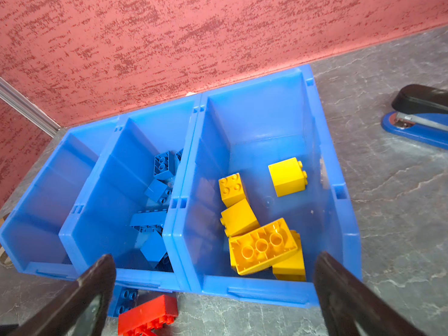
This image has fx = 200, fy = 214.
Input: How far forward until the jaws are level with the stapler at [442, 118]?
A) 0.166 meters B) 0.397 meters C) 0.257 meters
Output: A) 0.166 meters
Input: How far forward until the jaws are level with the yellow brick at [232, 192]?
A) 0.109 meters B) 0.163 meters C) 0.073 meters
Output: B) 0.163 meters
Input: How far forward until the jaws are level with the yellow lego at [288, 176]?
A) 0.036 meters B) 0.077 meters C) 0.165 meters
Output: C) 0.165 meters
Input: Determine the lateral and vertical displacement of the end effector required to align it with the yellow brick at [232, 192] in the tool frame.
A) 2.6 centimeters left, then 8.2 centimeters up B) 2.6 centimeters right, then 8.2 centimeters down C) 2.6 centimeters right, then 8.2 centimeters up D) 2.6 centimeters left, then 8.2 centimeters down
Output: B) 2.6 centimeters right, then 8.2 centimeters down
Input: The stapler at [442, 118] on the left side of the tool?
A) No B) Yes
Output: A) No
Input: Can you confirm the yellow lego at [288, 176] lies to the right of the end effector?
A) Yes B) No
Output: A) Yes
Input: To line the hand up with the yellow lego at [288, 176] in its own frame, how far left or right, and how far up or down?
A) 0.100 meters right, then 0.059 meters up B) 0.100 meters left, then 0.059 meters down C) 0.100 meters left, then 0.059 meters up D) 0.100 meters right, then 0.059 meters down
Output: D) 0.100 meters right, then 0.059 meters down
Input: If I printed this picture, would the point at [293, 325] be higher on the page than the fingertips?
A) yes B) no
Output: B) no
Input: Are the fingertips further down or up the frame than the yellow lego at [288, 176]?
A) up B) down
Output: B) down
